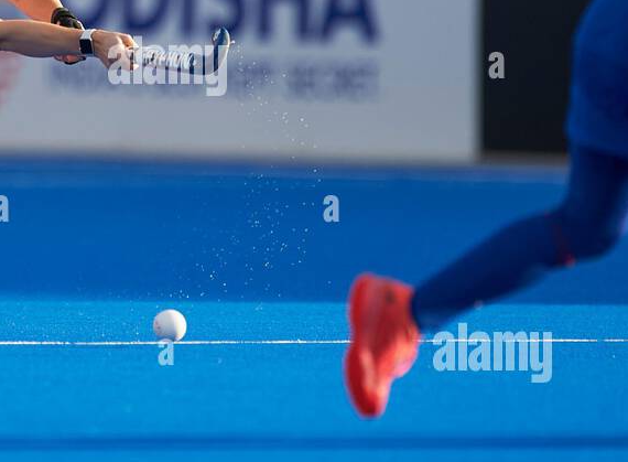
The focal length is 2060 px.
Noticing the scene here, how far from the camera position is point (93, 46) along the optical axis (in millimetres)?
5748

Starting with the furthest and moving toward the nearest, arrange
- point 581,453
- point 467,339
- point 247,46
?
point 247,46, point 467,339, point 581,453

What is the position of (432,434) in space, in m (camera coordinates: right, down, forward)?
(0.31, 0.54, 5.50)

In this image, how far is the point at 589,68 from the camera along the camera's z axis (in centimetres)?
523

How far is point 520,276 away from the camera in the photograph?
17.3ft

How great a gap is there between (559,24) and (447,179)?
1.31 m

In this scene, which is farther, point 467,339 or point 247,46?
point 247,46

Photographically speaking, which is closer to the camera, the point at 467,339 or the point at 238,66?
the point at 467,339

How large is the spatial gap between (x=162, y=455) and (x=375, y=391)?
580mm

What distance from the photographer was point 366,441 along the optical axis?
5381 mm

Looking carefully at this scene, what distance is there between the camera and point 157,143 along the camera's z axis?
43.3 feet

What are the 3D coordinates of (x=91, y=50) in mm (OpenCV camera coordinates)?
(-625, -509, 5775)

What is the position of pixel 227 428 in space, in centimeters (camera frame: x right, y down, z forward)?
(-23, 53, 553)

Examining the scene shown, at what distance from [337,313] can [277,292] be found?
628 millimetres

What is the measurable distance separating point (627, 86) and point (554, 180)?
7308 mm

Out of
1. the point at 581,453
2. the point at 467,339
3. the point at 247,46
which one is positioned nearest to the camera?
the point at 581,453

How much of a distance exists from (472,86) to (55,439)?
8.10m

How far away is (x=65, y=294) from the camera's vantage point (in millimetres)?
7954

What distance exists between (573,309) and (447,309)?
2707 millimetres

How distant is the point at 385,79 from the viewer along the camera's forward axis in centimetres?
1304

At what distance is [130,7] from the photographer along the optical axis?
12.9 meters

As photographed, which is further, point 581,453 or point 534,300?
point 534,300

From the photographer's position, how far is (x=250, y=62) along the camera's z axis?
12.9 meters
